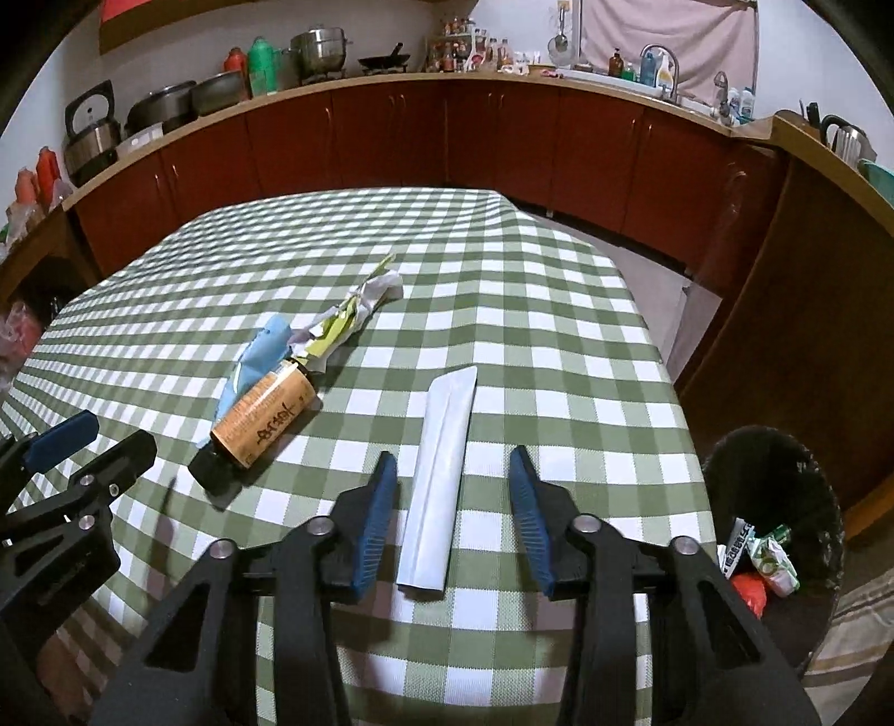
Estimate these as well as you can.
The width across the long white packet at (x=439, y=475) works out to 1.7 cm.
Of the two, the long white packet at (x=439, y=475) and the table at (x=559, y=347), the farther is the table.
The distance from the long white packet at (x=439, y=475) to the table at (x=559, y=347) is 9.4 cm.
